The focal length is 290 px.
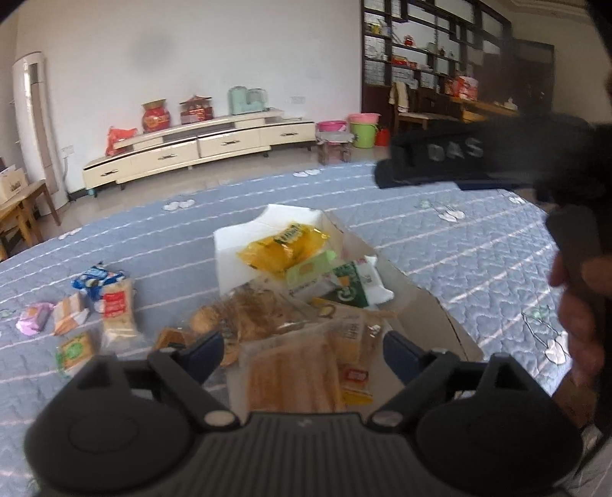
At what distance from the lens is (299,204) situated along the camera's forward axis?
45.8 centimetres

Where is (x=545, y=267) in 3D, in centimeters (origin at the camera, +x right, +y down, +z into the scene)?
(35.8, -0.8, 31.6)

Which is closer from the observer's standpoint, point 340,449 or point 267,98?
point 340,449

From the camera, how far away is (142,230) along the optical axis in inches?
16.08

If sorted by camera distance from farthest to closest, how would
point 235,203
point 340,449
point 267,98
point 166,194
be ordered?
point 267,98, point 166,194, point 235,203, point 340,449

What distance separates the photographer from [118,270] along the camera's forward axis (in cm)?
32.5

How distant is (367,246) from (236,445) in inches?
10.15

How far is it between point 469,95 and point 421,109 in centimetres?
100.6

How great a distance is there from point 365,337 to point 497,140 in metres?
0.159

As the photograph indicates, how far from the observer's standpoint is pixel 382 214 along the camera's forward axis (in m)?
0.428

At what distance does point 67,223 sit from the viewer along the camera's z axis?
1549 mm

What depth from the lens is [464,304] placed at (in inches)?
10.58

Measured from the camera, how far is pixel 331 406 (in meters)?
0.152

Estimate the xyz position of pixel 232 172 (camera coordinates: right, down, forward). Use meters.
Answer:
(-0.551, -0.761, 2.064)

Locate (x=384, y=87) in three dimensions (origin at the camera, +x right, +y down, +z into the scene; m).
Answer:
(0.818, -1.888, 2.417)

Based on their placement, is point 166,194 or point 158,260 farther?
point 166,194

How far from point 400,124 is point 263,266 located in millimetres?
3009

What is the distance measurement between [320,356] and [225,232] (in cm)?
22.9

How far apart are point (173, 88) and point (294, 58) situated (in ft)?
3.526

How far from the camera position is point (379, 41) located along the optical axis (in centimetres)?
214.6

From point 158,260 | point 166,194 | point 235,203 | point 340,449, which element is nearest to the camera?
point 340,449

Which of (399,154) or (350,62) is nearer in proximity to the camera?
(399,154)

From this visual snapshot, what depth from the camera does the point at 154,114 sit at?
1.846 meters
